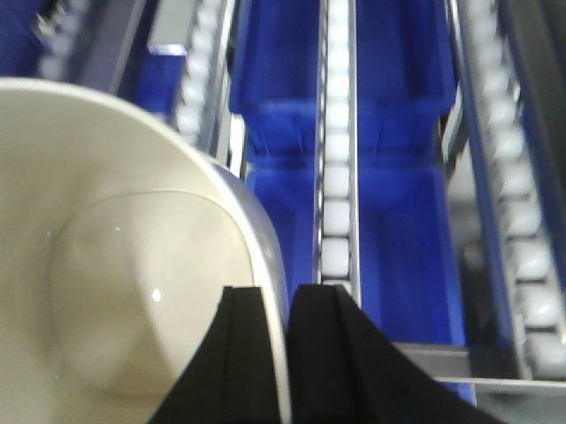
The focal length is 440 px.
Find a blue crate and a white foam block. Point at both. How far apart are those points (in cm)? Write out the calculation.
Blue crate: at (405, 74), depth ≈ 77.8 cm
White foam block: at (334, 249), depth ≈ 35.9 cm
Difference across the image ≈ 31.3 cm
Depth difference = 77.8 - 35.9 = 41.9 cm
Total distance = √(difference across the image² + depth difference²) = √(31.3² + 41.9²) = 52.3 cm
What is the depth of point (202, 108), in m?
0.45
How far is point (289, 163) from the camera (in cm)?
84.9
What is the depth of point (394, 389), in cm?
7.1
